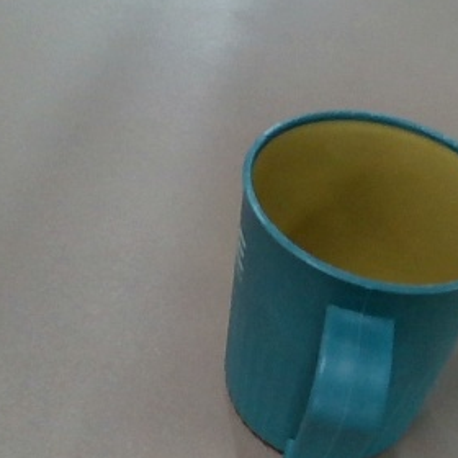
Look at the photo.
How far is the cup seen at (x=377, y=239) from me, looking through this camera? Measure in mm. 233
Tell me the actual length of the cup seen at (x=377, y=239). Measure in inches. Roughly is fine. 5
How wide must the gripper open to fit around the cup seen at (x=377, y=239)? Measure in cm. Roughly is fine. 7
